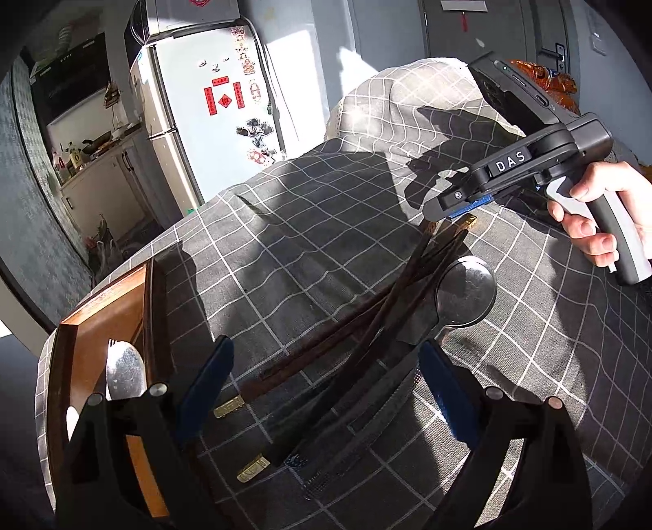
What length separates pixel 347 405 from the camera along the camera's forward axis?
5.02 inches

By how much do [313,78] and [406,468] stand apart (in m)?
0.890

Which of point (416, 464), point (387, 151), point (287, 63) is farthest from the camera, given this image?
point (287, 63)

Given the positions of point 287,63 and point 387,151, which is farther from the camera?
point 287,63

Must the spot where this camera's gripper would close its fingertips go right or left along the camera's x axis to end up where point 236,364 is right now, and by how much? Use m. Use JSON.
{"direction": "left", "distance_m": 0.059}

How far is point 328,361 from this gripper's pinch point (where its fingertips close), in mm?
30

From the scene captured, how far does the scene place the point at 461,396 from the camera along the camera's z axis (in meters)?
0.068

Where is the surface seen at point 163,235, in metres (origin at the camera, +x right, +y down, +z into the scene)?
(-0.229, -0.048, 0.302)

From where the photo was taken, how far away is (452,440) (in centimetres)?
10.0

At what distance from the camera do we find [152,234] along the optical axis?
1499mm

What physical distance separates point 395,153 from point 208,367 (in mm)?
382

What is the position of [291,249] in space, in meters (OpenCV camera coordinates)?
(-0.029, -0.018, 0.225)

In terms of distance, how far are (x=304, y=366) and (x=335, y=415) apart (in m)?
0.037

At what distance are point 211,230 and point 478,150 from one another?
0.342 metres

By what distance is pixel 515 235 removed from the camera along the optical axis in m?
0.196

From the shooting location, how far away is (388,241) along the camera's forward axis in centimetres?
21.8

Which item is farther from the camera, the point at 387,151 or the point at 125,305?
the point at 387,151

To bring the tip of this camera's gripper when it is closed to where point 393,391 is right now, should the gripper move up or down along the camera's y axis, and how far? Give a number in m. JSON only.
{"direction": "down", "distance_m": 0.035}

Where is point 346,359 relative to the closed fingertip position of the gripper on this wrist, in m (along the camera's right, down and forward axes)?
(0.014, 0.021, 0.018)

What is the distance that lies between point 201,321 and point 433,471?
0.640ft

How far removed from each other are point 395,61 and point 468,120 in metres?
0.891

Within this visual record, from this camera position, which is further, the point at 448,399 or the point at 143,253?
the point at 143,253

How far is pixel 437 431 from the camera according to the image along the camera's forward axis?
0.106 meters

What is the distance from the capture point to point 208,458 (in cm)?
10.8

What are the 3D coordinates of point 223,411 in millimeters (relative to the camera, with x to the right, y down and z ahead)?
(-61, 86, 126)

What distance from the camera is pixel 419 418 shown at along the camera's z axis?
114mm

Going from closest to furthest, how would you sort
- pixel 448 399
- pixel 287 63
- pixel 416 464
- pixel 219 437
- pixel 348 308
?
1. pixel 448 399
2. pixel 416 464
3. pixel 219 437
4. pixel 348 308
5. pixel 287 63
